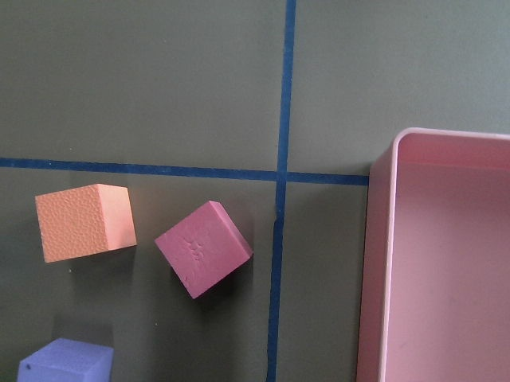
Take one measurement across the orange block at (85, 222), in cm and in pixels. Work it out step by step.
Real size ~ 6.0 cm
Edge pixels: (79, 188), (91, 254)
Apparent size = sqrt((91 - 79)**2 + (254 - 188)**2) = 67 px
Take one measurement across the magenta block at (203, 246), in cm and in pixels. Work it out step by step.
Real size ~ 6.0 cm
Edge pixels: (185, 219), (224, 276)
Apparent size = sqrt((224 - 185)**2 + (276 - 219)**2) = 69 px
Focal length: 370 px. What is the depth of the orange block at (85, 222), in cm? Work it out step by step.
Distance from the camera = focal length * real size / apparent size = 370 * 6.0 / 67 = 33.1 cm
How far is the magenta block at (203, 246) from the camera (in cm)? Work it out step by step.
Distance from the camera = focal length * real size / apparent size = 370 * 6.0 / 69 = 32.2 cm
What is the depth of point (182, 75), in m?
0.387
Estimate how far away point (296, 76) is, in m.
0.380
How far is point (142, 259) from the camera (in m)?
0.381
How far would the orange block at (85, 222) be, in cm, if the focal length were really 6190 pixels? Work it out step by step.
Distance from the camera = focal length * real size / apparent size = 6190 * 6.0 / 67 = 554.3 cm
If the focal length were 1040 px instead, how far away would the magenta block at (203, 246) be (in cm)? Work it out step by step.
Distance from the camera = focal length * real size / apparent size = 1040 * 6.0 / 69 = 90.4 cm
